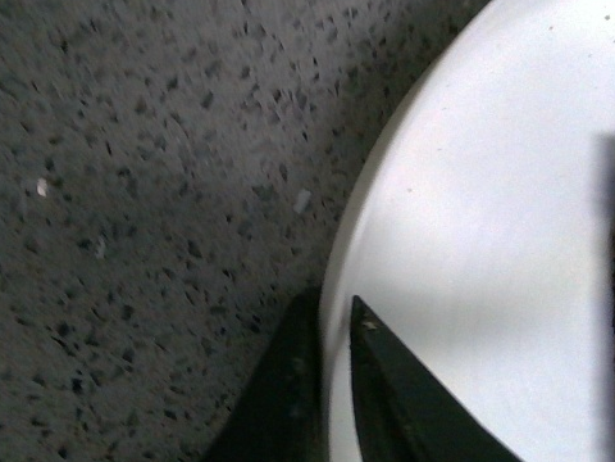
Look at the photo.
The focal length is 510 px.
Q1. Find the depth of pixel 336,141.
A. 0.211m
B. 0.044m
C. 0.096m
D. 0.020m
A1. C. 0.096m

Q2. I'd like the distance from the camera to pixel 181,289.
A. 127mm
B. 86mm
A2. B. 86mm

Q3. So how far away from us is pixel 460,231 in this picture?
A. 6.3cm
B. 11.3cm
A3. B. 11.3cm

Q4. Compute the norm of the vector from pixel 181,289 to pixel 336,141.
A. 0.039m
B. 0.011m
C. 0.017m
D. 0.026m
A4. A. 0.039m

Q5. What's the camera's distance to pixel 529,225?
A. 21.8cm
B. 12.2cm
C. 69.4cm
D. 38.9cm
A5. B. 12.2cm

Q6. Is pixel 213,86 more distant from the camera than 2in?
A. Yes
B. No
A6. A. Yes

